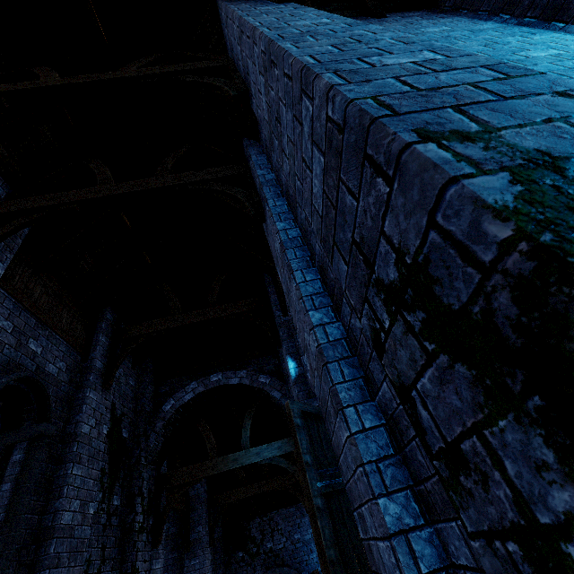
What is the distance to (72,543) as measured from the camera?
502cm

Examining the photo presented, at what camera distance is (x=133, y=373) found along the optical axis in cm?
922

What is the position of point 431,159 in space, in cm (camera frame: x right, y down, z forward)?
(33, -29, 66)

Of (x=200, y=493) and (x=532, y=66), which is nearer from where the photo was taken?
(x=532, y=66)

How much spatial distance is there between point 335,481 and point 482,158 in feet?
10.5

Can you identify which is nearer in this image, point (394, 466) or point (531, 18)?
point (394, 466)

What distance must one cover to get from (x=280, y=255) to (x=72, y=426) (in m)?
5.84

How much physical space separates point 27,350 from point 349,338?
6084mm

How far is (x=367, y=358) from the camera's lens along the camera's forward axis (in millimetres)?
2150

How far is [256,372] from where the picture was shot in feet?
32.0

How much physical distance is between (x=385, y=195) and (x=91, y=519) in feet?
26.0

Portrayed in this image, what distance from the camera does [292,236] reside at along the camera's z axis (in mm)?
3514

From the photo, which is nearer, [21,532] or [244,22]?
[244,22]

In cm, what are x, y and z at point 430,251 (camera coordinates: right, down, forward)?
(35, -9, 70)

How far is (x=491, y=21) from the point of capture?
3.57 m

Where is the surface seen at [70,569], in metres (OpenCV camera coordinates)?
(-3.67, 4.78, 4.87)

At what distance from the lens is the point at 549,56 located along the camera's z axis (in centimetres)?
232

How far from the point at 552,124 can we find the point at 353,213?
58cm

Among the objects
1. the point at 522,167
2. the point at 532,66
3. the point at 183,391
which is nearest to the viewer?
the point at 522,167

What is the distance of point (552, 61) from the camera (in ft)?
7.25

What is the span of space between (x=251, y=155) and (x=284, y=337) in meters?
4.09

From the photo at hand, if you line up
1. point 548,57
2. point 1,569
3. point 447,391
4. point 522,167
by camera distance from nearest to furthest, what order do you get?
point 522,167 → point 447,391 → point 548,57 → point 1,569

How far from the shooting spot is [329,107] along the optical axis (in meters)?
1.11
